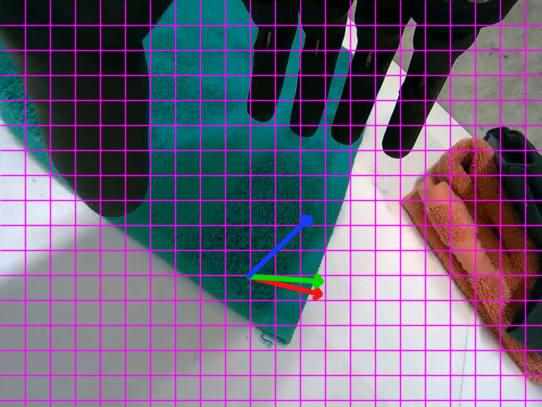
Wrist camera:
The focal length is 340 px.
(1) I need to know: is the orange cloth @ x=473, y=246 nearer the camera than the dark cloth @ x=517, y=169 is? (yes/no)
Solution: No
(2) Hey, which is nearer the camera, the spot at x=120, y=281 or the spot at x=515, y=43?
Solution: The spot at x=120, y=281
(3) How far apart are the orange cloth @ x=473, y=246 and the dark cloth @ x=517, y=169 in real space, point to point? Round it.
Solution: 6 centimeters
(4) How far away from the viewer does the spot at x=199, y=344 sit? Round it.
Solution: 14 centimeters
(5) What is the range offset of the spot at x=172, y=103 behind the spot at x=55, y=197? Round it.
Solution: 6 centimeters
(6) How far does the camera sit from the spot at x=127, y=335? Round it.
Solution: 13 centimeters
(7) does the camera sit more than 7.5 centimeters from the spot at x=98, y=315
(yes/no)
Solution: Yes
